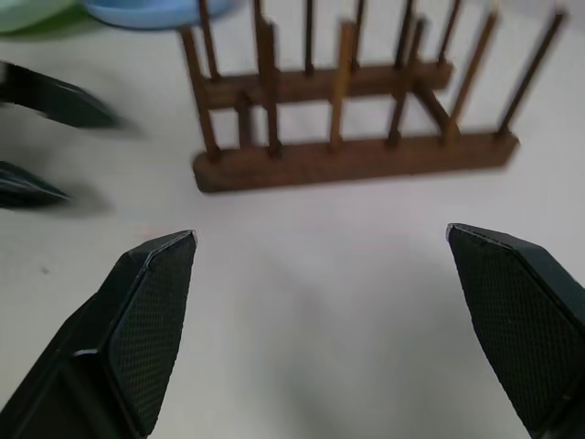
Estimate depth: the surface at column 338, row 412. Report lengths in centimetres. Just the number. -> 14.1
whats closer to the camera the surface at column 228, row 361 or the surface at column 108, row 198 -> surface at column 228, row 361
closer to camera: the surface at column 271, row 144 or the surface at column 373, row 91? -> surface at column 271, row 144
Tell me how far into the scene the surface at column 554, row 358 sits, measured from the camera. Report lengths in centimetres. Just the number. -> 6.2
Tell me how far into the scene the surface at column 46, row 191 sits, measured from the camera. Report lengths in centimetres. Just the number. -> 19.6
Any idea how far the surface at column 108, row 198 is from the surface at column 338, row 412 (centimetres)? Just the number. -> 17.8
